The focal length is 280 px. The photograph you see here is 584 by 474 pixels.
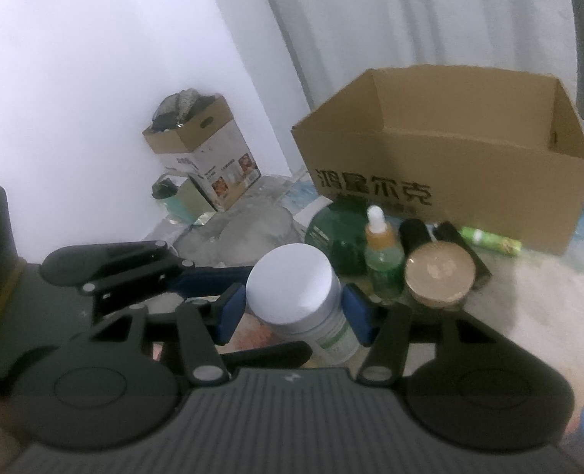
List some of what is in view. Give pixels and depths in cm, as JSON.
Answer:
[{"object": "dark green round container", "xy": [335, 237], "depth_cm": 25.8}, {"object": "tan-lidded jar", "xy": [438, 271], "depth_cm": 20.0}, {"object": "small green tube", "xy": [490, 242], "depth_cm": 22.6}, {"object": "dropper bottle", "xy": [381, 252], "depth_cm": 21.1}]

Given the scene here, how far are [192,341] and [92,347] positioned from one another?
0.093ft

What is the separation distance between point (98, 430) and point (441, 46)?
118.7 cm

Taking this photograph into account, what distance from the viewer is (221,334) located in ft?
0.301

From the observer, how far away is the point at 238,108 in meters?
1.198

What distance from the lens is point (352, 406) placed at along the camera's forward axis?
48 millimetres

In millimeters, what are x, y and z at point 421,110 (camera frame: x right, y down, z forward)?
(208, -202, 394)

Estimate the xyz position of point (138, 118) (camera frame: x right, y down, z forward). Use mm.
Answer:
(-810, -617, 1261)

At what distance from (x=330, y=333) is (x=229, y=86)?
49.14 inches

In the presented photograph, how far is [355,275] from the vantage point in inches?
10.70

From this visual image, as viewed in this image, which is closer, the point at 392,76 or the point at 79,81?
the point at 392,76

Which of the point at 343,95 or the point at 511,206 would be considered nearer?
the point at 511,206

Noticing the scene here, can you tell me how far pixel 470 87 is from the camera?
309 mm

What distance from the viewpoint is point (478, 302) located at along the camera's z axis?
0.678 ft

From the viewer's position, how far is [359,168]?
11.39 inches

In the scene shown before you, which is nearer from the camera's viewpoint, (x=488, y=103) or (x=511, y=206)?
(x=511, y=206)

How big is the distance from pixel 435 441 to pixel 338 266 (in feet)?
0.757

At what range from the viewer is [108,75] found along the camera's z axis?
104.4cm
